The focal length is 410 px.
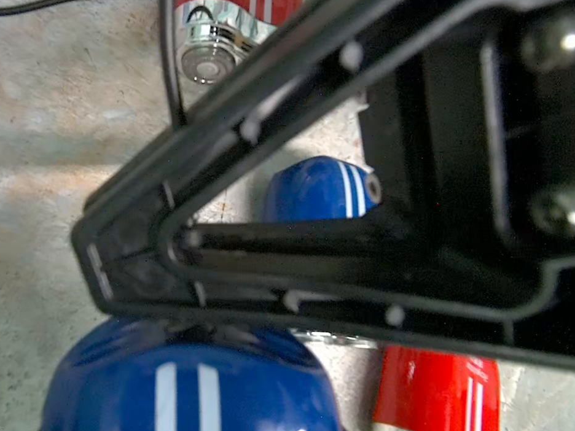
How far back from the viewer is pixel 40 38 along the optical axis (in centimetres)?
12.9

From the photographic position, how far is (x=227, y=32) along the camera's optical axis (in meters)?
0.145

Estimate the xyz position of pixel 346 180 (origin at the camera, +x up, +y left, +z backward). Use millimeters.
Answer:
(13, -21, -170)

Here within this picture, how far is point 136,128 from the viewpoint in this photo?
0.148 meters

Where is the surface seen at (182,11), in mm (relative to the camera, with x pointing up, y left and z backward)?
(70, 39, -145)

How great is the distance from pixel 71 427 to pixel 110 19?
0.140 m

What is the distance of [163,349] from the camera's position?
0.064 meters

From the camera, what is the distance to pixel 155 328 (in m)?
0.070

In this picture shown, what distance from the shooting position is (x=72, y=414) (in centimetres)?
5.9

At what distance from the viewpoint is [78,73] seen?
0.449ft

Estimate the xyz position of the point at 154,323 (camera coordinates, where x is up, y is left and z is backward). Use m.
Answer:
(-0.018, 0.024, -0.071)

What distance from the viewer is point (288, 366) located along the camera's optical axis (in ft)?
0.233

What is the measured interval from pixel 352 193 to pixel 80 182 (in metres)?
0.102

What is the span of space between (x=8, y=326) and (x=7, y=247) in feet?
0.075

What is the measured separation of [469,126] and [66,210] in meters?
0.118

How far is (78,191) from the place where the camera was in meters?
0.130
